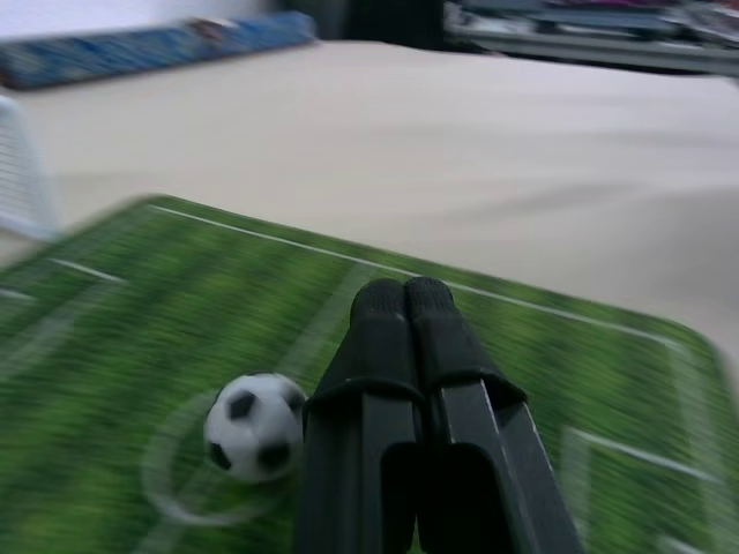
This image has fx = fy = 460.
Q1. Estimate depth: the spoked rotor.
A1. Can't see any spoked rotor.

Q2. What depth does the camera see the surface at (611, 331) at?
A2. 15 centimeters.

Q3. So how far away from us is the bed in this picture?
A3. Can't see any bed.

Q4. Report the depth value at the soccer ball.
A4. 10 centimeters.

